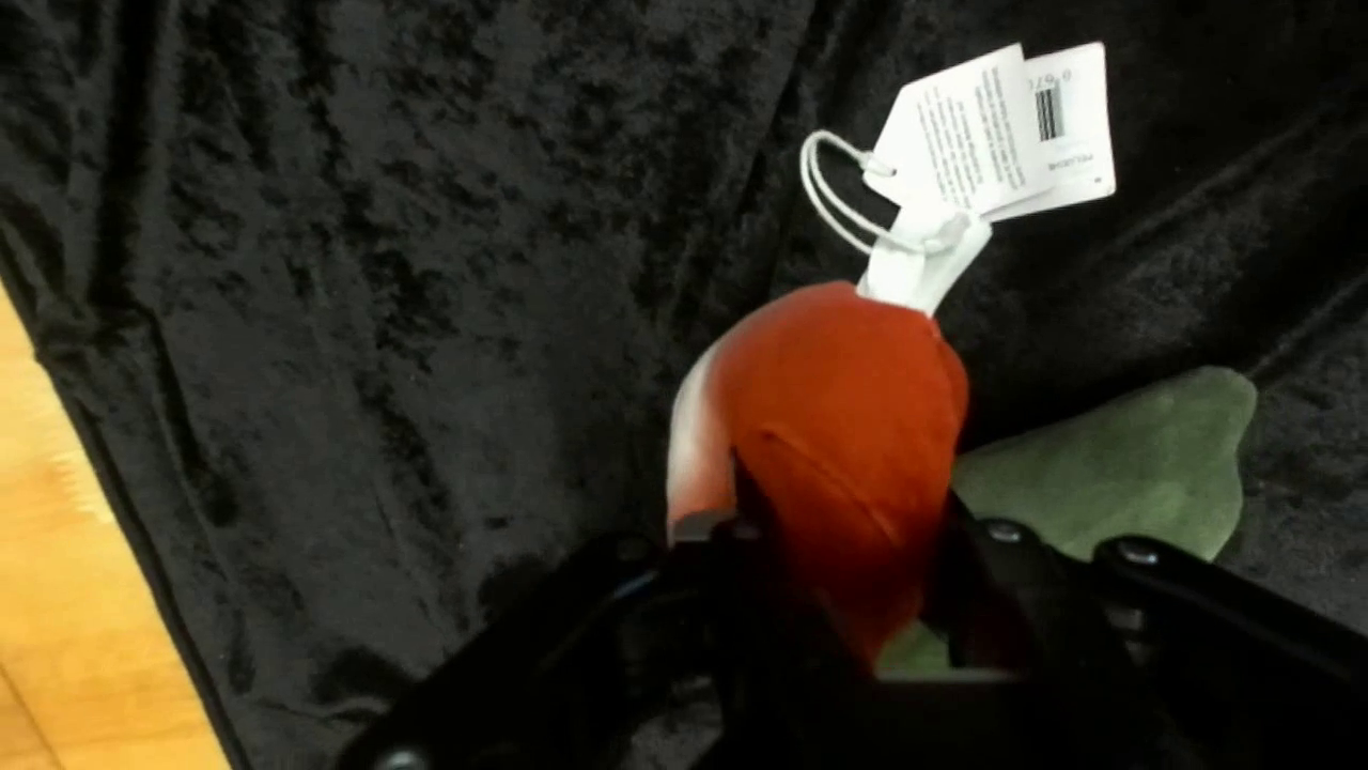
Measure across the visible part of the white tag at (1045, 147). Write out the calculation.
Real size ~ 3.3 cm
Endpoints: (1038, 57), (1051, 209)
Size in pixels = sqrt((1051 - 1038)**2 + (209 - 57)**2) = 153 px
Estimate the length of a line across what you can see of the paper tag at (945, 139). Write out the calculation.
Real size ~ 3.5 cm
Endpoints: (875, 155), (1035, 120)
Size in pixels = sqrt((1035 - 875)**2 + (155 - 120)**2) = 164 px
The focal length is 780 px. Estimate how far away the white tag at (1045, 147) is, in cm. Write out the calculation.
Distance = focal length * real size / size in pixels = 780 * 3.3 / 153 = 16.8 cm
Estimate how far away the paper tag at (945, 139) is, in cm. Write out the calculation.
Distance = focal length * real size / size in pixels = 780 * 3.5 / 164 = 16.6 cm
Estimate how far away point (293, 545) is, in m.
0.222
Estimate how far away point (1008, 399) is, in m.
0.194
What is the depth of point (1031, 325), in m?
0.188
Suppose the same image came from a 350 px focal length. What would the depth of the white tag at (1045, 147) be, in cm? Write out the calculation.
Distance = focal length * real size / size in pixels = 350 * 3.3 / 153 = 7.5 cm
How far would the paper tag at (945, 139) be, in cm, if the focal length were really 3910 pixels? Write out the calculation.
Distance = focal length * real size / size in pixels = 3910 * 3.5 / 164 = 83.4 cm
